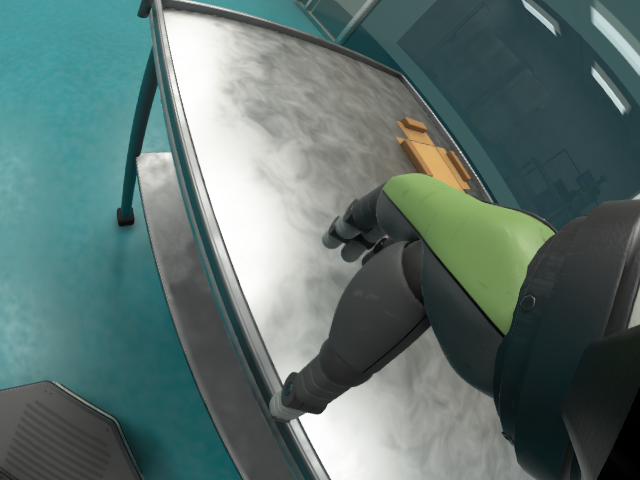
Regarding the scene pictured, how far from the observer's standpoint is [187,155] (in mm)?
324

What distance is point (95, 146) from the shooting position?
3.712 feet

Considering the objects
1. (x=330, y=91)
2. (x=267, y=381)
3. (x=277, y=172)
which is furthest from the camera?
(x=330, y=91)

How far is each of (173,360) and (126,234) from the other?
523 millimetres

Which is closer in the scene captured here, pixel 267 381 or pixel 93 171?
pixel 267 381

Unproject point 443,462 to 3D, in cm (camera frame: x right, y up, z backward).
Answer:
(17.5, -31.5, -33.7)

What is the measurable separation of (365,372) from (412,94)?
1.187 m

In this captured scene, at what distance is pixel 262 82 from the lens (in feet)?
1.742

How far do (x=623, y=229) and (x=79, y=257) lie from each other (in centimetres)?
128.5

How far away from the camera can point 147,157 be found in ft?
2.738

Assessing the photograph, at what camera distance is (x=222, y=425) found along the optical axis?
60.9 cm

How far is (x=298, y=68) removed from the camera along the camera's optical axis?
2.118 ft

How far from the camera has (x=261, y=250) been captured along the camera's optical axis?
352mm

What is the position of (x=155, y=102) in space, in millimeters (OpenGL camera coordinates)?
(-919, 768, -1454)

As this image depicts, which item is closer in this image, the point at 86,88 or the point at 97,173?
the point at 97,173

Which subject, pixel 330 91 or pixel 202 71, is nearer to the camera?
pixel 202 71

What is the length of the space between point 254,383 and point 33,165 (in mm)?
1399

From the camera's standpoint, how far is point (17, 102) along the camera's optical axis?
0.922m

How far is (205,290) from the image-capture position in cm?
75.9

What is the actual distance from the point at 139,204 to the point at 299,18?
3743 millimetres

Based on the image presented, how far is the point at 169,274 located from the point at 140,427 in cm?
57.0

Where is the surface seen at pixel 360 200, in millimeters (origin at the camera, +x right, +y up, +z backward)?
(22, 22, -170)

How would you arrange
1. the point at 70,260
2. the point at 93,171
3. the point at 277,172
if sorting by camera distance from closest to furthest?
1. the point at 277,172
2. the point at 70,260
3. the point at 93,171
